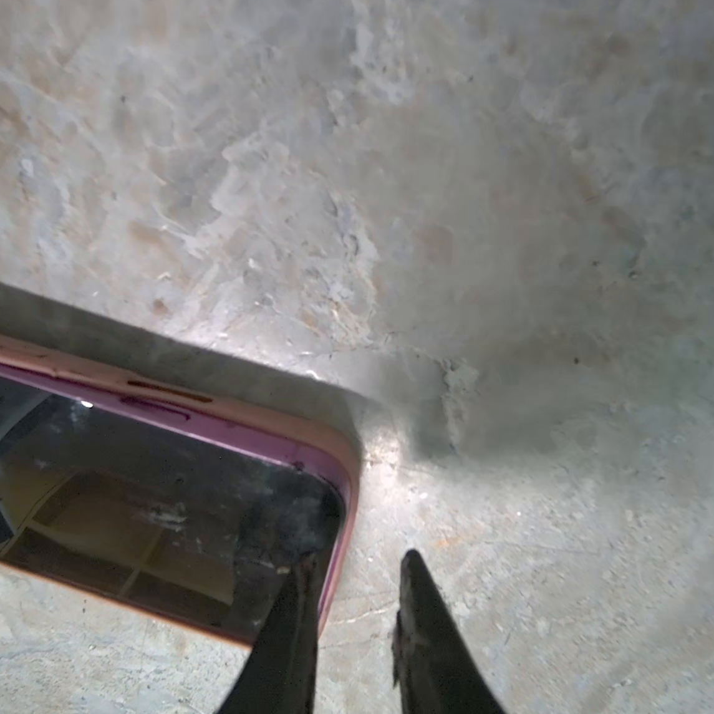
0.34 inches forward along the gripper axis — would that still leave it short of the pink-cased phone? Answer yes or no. yes
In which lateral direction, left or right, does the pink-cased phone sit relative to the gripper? left
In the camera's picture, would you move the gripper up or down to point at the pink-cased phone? up
